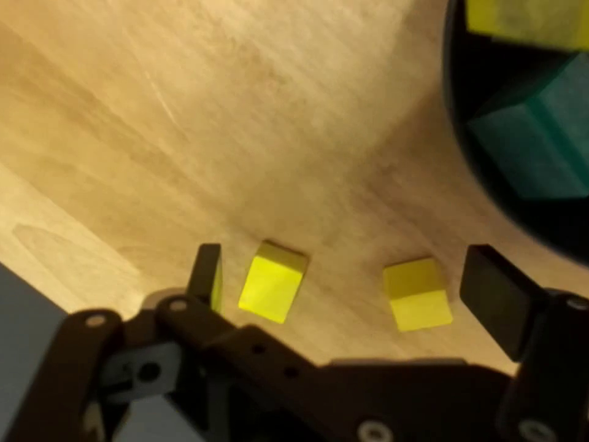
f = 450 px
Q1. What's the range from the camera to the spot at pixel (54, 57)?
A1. roughly 9.2 in

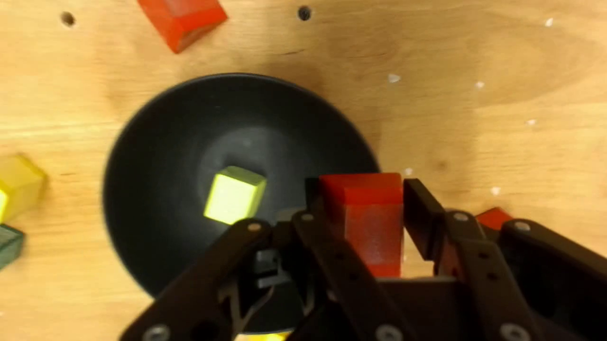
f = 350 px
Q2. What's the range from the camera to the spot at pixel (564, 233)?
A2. roughly 11.4 in

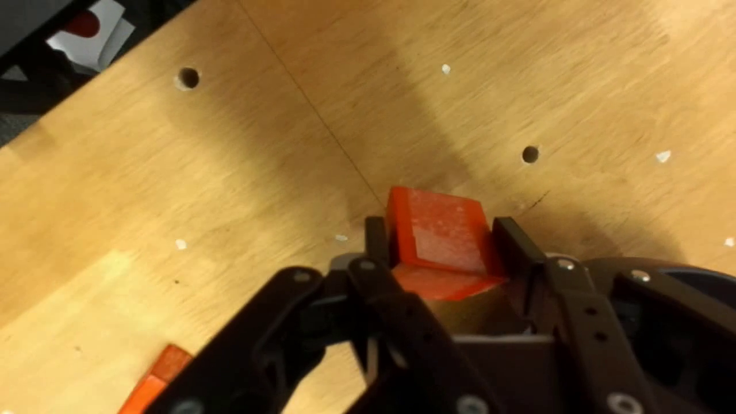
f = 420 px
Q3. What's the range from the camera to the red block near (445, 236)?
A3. roughly 6.4 in

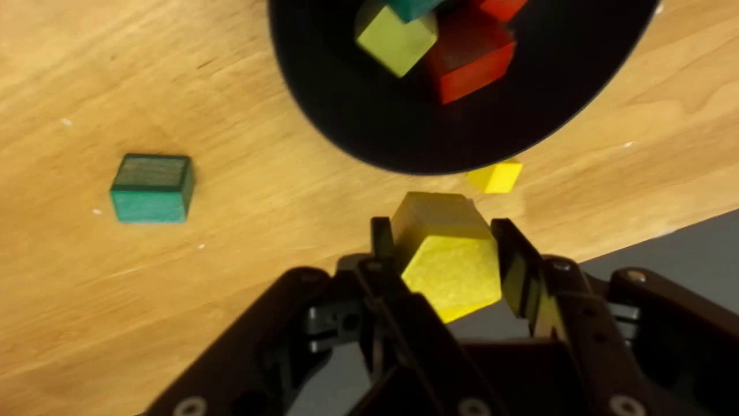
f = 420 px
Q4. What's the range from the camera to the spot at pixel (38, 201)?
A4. roughly 11.4 in

